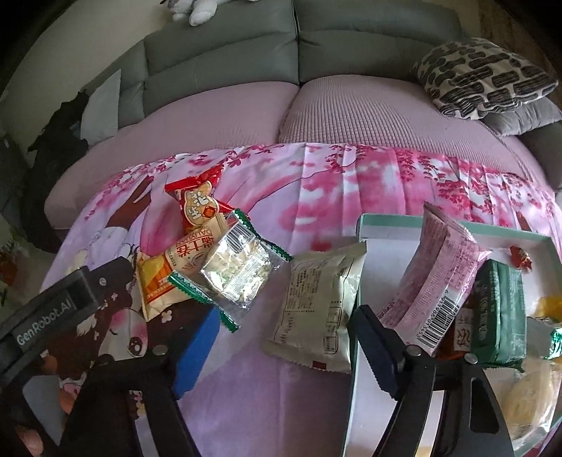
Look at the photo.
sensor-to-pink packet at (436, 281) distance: 0.10 m
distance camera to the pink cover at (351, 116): 0.32 m
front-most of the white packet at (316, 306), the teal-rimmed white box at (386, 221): the white packet
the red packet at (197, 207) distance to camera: 0.18 m
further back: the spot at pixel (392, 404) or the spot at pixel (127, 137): the spot at pixel (127, 137)
